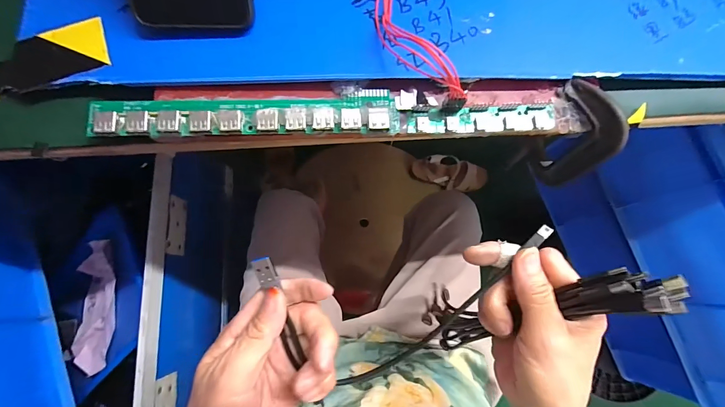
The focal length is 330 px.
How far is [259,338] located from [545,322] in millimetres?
165

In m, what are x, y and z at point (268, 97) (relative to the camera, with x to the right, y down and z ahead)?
(-0.065, -0.073, 0.229)

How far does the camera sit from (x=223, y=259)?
69.0 cm

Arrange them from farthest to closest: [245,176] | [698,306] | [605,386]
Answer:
[245,176] > [605,386] > [698,306]

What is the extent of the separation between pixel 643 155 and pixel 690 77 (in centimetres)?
26.0

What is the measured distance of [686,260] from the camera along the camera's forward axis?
1.439 feet

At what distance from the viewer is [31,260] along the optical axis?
0.440 m

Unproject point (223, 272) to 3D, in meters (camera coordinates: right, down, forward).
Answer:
(-0.287, 0.143, 0.692)

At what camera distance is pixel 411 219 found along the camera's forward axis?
2.035 feet

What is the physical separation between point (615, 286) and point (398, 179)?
795 millimetres

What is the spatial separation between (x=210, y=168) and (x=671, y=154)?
0.723 meters

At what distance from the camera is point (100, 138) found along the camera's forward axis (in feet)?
0.729

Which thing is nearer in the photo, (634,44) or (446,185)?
(634,44)

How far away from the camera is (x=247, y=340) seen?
19.1 centimetres

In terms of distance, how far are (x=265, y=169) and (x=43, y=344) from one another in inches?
22.43

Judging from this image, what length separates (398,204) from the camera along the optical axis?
3.148ft

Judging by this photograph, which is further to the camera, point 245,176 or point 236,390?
point 245,176

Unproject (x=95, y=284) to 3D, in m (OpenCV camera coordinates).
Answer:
(-0.458, 0.138, 0.572)

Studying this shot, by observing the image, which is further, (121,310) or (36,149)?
(121,310)

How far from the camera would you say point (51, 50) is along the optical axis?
23.1 cm

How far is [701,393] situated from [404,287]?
42.5 cm

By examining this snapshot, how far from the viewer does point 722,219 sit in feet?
1.257

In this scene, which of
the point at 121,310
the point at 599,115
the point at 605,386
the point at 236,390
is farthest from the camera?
the point at 605,386
